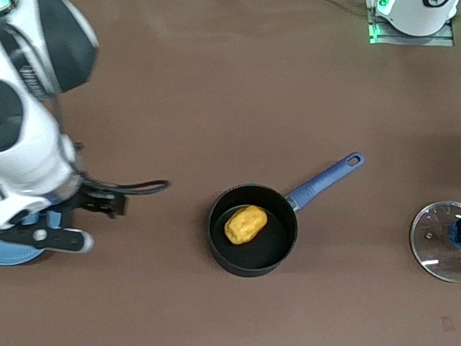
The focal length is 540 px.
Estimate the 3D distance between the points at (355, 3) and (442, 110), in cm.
33.0
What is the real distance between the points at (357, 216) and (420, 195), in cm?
14.3
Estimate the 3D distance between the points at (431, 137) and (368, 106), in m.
0.149
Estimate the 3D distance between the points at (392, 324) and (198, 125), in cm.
57.0
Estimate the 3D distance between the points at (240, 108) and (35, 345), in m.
0.654
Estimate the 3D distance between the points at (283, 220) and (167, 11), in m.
0.573
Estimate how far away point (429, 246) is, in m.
1.086
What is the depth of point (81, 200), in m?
0.714
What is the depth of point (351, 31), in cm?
125.3
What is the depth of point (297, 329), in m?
1.036
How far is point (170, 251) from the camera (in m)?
1.087
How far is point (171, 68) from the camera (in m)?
1.214
